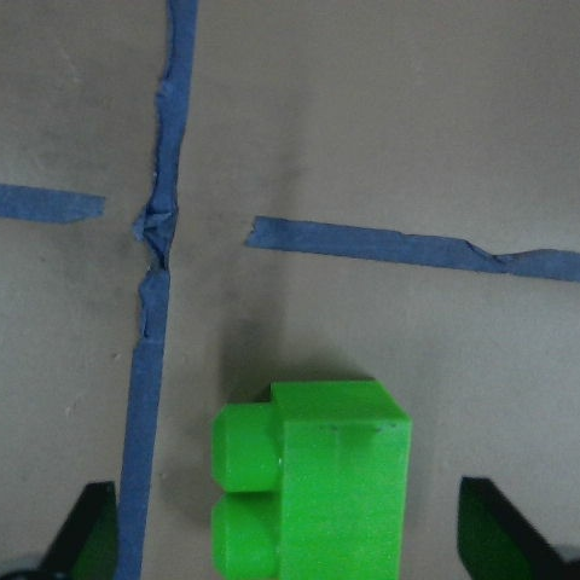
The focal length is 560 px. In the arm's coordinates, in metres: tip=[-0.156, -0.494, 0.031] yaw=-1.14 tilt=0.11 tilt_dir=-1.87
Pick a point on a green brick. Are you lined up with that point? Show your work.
Green brick: at (337, 483)
Where the gripper would land: (284, 492)
Offset right in the image ≈ 0.015 m
Offset up in the image ≈ 0.002 m
Image right, in the arm's axes = (cos(yaw), sin(yaw)) = (cos(-1.14), sin(-1.14)) = (0.418, -0.909)
Image up, in the arm's axes = (-sin(yaw), cos(yaw)) = (0.909, 0.418)
Move = offset right * image right + offset up * image up = 0.015 * (0.418, -0.909) + 0.002 * (0.909, 0.418) = (0.008, -0.013) m
New position = tip + move = (-0.156, -0.494) + (0.008, -0.013) = (-0.148, -0.507) m
Length of the move = sqrt(0.008^2 + (-0.013)^2) = 0.015 m
Lined up (within 0.02 m)? 0.015 < 0.02, so yes
